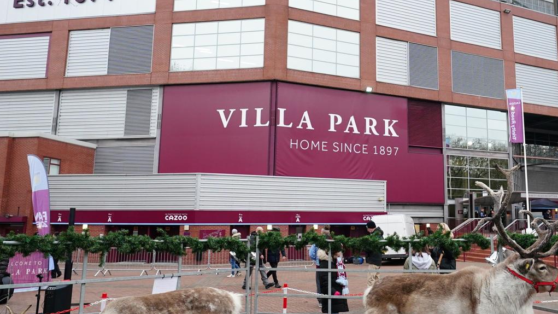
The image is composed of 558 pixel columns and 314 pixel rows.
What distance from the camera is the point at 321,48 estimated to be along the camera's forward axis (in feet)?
99.5

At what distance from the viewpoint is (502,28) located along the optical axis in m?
33.4

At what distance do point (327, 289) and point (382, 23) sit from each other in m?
28.0

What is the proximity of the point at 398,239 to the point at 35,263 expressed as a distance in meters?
6.69

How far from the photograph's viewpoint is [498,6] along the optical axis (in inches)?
1326

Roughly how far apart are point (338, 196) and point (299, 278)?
949 cm

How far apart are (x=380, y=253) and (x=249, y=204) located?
2093 cm

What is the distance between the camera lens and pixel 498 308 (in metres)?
4.16

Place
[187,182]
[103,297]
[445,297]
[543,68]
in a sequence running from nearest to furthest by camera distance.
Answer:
[445,297], [103,297], [187,182], [543,68]

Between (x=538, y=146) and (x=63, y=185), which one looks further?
(x=538, y=146)

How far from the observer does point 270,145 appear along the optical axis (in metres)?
28.3

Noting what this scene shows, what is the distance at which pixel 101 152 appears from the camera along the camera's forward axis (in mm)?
32499

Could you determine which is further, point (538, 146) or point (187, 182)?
point (538, 146)

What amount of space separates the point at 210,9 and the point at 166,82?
605cm

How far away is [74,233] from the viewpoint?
18.6 ft

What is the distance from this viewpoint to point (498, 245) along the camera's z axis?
5.15 meters

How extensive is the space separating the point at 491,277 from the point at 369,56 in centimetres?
2815

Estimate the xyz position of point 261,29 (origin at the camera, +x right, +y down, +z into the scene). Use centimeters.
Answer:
(-89, -861, 2999)

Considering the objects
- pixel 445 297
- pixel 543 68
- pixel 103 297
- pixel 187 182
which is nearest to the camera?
pixel 445 297

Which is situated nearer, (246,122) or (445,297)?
(445,297)

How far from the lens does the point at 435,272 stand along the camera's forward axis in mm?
4930

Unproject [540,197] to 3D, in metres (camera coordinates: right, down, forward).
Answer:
(23.11, 3.53, 33.59)

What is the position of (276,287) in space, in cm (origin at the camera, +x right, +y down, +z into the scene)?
(1, 467, 1482)
